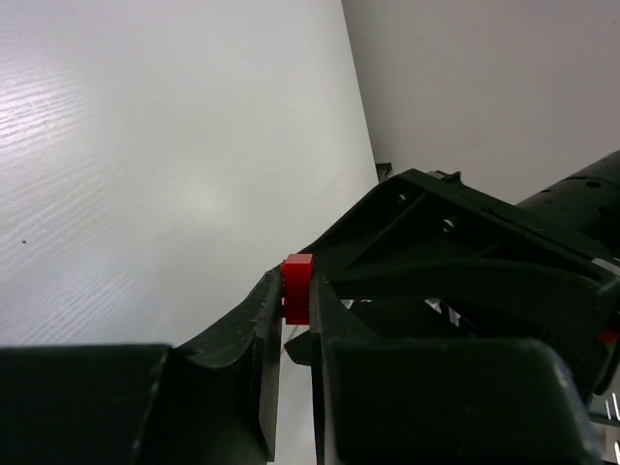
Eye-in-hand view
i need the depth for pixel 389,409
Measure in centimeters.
around 3 centimetres
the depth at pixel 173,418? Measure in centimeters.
around 4 centimetres
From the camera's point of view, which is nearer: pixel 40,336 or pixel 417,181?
pixel 417,181
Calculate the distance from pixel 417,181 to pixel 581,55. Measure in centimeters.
around 69 centimetres
